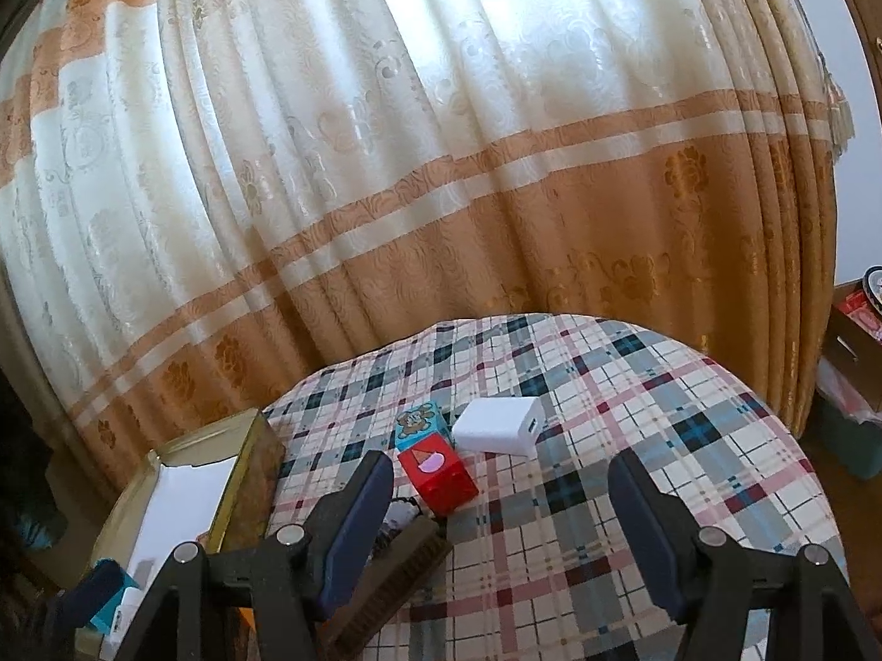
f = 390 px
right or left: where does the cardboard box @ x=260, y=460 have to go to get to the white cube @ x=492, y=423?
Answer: right
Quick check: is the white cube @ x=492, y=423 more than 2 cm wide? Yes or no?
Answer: Yes.
